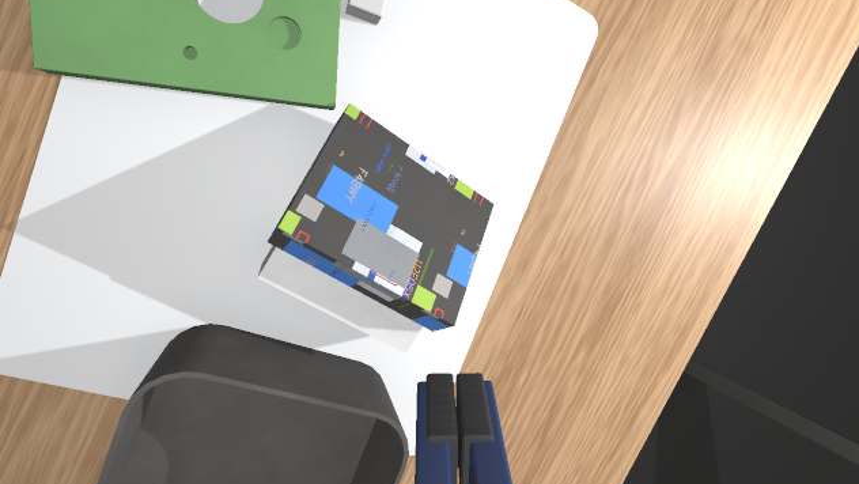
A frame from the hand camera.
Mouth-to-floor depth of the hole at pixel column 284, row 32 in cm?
0.5cm.

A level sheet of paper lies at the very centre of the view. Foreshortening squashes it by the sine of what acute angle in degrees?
72°.

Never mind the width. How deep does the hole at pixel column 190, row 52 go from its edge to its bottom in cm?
0.6cm.

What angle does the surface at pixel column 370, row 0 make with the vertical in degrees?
90°.

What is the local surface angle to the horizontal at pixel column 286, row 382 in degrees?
90°.

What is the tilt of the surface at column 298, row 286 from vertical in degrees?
90°.

